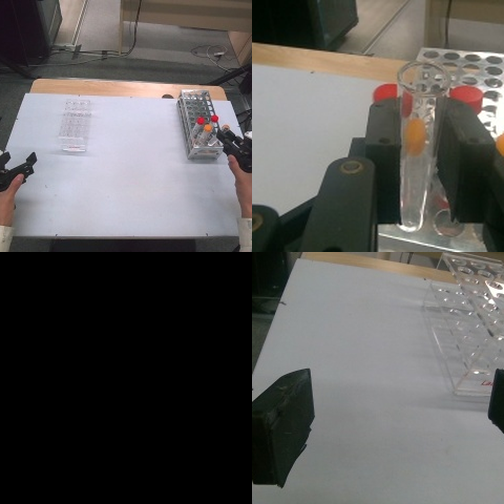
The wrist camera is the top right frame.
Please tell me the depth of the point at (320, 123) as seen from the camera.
around 367mm

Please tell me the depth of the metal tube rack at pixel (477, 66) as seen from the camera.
around 310mm

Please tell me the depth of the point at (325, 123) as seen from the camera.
around 367mm

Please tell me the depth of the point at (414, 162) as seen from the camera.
around 93mm

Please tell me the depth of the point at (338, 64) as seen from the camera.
around 515mm

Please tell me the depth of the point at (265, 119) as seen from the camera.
around 380mm

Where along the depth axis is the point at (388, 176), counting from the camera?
around 80mm

